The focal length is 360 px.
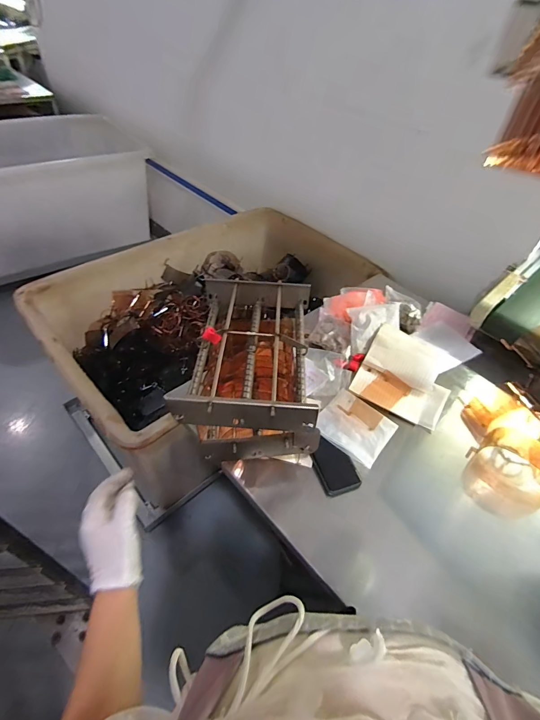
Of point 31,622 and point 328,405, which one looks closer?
point 328,405

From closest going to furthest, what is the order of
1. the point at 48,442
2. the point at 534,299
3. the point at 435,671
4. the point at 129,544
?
the point at 435,671 < the point at 129,544 < the point at 534,299 < the point at 48,442

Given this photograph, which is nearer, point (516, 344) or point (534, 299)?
point (516, 344)

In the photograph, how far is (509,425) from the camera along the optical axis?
36.14 inches

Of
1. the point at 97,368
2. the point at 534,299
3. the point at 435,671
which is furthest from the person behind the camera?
the point at 97,368

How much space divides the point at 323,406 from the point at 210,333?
34.8 centimetres

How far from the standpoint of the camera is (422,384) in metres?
0.880

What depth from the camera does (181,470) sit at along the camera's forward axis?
3.949 feet

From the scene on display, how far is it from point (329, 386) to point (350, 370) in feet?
0.312

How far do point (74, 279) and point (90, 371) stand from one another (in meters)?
0.335

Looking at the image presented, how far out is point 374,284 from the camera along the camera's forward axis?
1246mm

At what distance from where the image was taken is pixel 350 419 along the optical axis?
0.796 metres

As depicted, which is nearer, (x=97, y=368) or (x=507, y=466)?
(x=507, y=466)

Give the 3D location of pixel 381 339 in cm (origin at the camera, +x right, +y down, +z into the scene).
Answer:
(29.5, -5.4, 94.9)

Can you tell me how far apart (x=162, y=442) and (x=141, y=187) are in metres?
1.971

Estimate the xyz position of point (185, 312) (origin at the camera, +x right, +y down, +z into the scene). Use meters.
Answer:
(-0.321, -0.179, 1.353)

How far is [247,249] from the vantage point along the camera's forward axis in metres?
1.739

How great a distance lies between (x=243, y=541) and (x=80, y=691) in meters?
1.119

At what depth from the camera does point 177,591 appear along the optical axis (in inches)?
46.48

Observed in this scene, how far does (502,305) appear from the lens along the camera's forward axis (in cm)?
96.4

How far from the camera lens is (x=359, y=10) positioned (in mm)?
1565

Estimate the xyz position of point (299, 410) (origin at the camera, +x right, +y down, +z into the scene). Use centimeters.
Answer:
(4.1, 7.0, 49.7)

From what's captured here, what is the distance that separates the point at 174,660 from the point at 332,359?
68.6 cm
